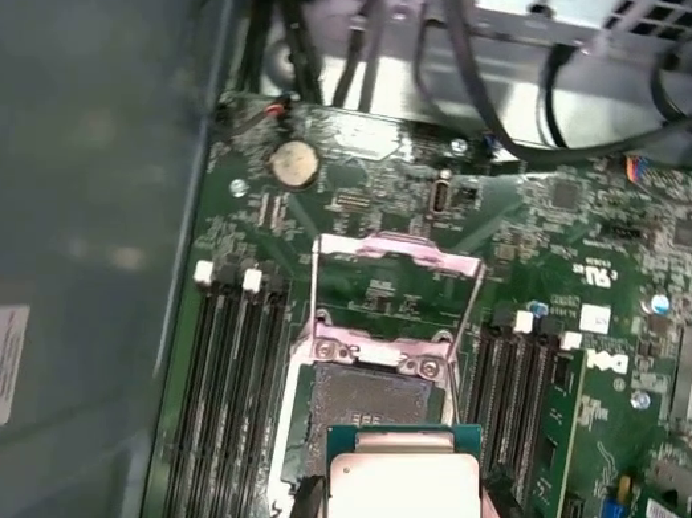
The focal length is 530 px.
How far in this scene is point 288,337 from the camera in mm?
234

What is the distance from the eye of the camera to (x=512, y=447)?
0.739 feet

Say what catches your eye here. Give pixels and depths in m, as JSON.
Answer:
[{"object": "cpu", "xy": [402, 508], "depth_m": 0.143}, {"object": "open socket", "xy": [369, 406], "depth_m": 0.229}]

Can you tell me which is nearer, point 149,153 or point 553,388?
point 149,153

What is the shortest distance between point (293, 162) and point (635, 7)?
16.5 centimetres

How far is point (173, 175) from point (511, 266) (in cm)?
15.0

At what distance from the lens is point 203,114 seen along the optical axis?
0.235 m

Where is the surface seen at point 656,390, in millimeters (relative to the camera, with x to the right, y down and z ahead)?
(141, 60, 228)

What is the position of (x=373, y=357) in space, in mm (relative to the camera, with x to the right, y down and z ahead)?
(12, 43, 226)

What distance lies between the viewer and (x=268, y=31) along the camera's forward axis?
0.865 ft

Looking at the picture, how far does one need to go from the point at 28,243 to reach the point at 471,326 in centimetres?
17.1

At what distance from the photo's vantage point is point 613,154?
0.752ft

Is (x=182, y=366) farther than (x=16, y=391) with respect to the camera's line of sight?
Yes

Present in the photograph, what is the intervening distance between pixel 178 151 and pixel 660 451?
246mm

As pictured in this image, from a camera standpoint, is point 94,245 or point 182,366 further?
point 182,366

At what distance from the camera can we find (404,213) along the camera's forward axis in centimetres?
23.8

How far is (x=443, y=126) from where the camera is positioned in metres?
0.240

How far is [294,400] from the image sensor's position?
0.231 m
